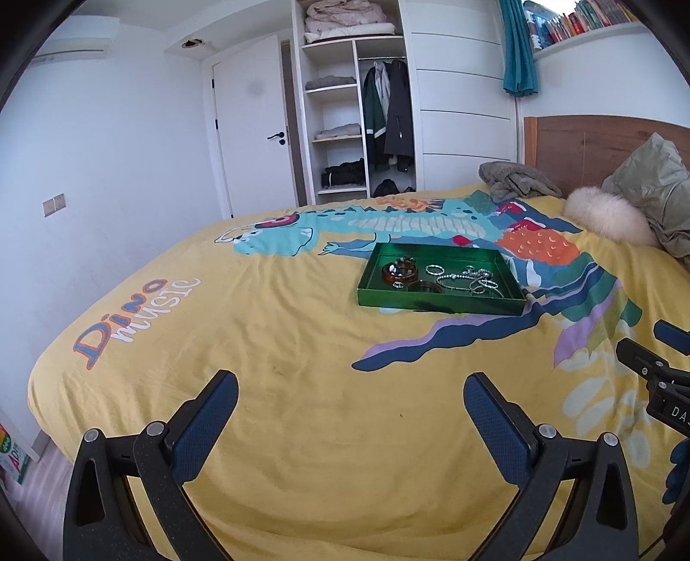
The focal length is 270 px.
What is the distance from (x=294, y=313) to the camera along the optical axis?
464 millimetres

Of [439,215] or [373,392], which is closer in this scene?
[373,392]

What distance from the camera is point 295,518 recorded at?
0.585 feet

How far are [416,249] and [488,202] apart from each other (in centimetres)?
58.6

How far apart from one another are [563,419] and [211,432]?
1.137ft

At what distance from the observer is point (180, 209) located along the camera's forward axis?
181.9 centimetres

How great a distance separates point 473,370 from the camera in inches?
12.48

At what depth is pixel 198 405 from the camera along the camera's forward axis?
7.8 centimetres

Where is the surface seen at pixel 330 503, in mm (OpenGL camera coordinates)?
(-19, -197, -193)

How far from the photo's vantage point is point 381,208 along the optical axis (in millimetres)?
1046

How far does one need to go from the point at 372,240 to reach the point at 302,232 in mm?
267

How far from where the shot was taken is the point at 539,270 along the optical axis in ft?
1.556

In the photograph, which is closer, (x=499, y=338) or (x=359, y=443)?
(x=359, y=443)

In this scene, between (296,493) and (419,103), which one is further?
(419,103)

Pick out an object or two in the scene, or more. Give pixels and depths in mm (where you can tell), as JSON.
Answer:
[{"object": "amber bangle", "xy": [399, 272]}, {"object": "green tray", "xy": [440, 304], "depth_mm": 426}, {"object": "yellow dinosaur bedspread", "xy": [280, 328], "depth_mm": 430}, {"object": "floor", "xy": [26, 471]}]

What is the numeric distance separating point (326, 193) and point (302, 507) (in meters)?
1.910

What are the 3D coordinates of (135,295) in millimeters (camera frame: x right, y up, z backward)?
(-640, -4, -597)

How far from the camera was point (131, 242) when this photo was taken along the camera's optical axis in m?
1.336
